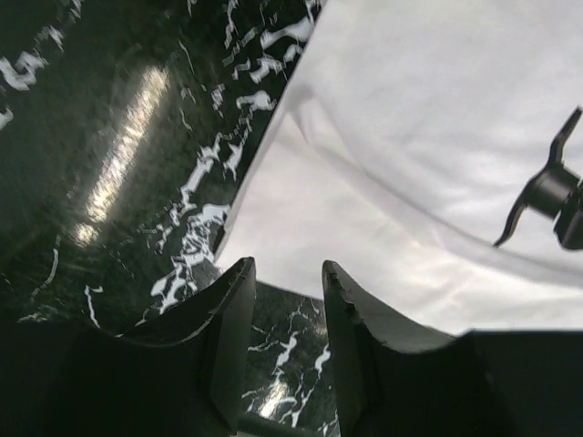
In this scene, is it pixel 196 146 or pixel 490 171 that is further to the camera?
pixel 490 171

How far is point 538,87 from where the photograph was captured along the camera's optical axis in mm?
247

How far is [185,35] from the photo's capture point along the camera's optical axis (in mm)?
198

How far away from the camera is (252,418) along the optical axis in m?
0.31

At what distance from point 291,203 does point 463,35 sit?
0.15 metres

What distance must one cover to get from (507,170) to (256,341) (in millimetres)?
232

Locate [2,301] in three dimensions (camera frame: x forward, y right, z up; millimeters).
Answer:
(232, -192, -53)

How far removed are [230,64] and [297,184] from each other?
8.4 centimetres

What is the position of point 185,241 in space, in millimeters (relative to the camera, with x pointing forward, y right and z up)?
(240, -73, -13)

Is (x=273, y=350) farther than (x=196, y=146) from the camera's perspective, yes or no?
Yes

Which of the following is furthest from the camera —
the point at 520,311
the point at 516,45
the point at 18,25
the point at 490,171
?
the point at 520,311

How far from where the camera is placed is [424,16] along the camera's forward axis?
0.713 feet

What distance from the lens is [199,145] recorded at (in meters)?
0.22

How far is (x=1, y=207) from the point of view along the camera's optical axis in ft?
0.69

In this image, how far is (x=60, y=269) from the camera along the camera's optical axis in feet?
0.76

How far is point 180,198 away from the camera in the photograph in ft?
0.75

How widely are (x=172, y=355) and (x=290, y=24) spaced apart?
0.20m

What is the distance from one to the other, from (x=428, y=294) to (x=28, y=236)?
290mm

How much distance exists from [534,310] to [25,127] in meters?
0.41

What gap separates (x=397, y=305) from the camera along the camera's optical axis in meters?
0.29

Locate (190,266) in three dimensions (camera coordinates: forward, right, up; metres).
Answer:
(0.247, -0.071, -0.031)

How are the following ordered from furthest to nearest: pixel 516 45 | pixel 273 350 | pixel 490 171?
pixel 273 350 > pixel 490 171 > pixel 516 45

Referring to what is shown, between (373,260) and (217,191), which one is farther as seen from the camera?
(373,260)
